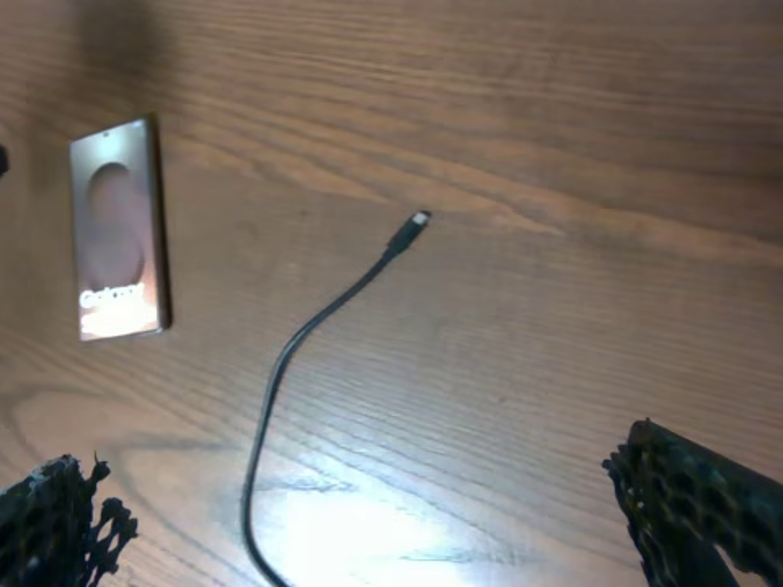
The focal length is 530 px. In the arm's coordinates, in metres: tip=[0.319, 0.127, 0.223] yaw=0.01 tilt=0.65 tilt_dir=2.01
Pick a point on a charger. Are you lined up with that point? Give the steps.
Charger: pixel (336, 307)
Spot straight below the gripper: (453, 408)
Gap right in the picture ≈ -0.072 m
Gap up in the picture ≈ 0.063 m
Picture right, in the arm's axes = (cos(yaw), sin(yaw)) = (cos(0.01), sin(0.01)) = (1.000, 0.010)
Picture up, in the arm's axes = (-sin(yaw), cos(yaw)) = (-0.010, 1.000)
Move = gap right · picture right + gap up · picture up = -0.072 · (1.000, 0.010) + 0.063 · (-0.010, 1.000) = (-0.073, 0.062) m
Goal = tip + move = (0.319, 0.127) + (-0.073, 0.062) = (0.246, 0.189) m
Distance to move = √((-0.073)² + 0.062²) = 0.096 m
Lined up (within 0.02 m)? 0.096 ≥ 0.02, so no
